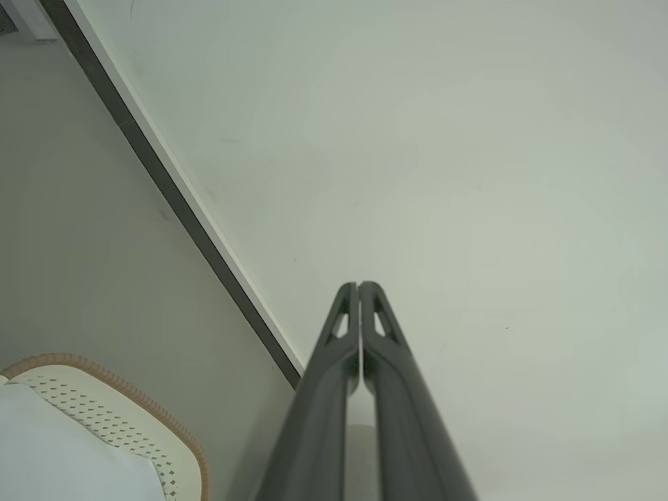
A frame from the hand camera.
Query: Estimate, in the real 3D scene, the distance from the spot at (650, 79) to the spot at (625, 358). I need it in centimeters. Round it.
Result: 60 cm
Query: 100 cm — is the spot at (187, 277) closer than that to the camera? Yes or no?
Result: Yes
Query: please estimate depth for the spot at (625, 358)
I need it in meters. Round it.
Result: 0.73 m
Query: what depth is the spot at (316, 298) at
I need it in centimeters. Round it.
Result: 78 cm
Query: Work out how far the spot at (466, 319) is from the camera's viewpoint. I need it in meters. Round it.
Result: 0.75 m
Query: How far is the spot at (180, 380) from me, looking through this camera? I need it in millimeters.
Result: 599 mm
